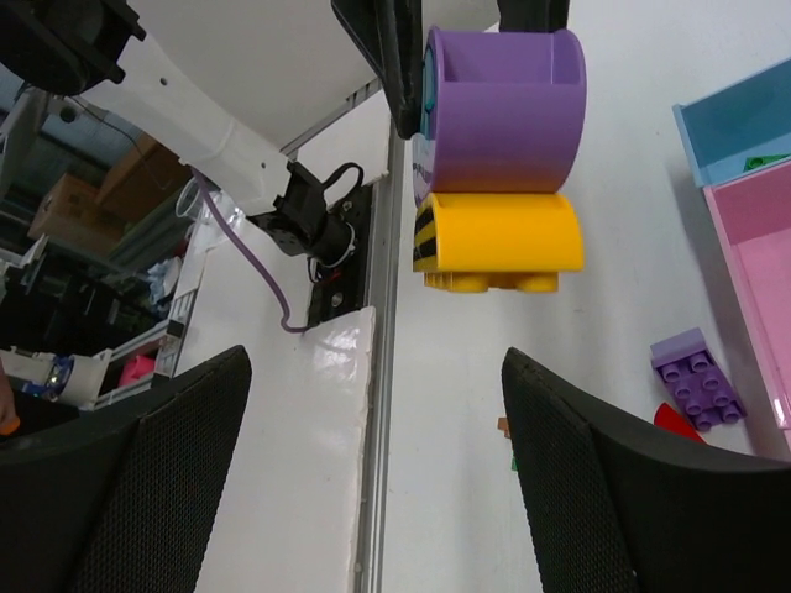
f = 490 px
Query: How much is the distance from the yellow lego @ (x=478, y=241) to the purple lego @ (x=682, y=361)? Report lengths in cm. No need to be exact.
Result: 24 cm or so.
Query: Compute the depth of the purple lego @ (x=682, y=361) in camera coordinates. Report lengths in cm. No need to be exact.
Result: I'd estimate 29 cm.
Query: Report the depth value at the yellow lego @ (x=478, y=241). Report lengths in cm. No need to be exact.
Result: 10 cm from the camera.
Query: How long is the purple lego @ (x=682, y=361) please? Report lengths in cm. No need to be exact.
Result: Roughly 6 cm at its longest.
